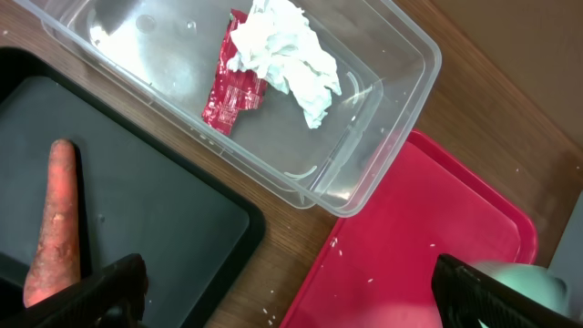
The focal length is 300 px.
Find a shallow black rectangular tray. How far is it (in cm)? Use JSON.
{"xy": [160, 212], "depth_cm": 29.4}
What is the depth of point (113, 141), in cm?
28.4
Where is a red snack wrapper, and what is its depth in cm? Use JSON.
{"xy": [240, 87], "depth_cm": 29.8}
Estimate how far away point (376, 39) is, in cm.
30.2
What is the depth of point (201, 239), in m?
0.30
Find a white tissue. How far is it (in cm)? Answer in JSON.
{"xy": [280, 53], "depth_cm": 29.5}
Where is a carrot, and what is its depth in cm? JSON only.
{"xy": [56, 268], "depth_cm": 24.1}
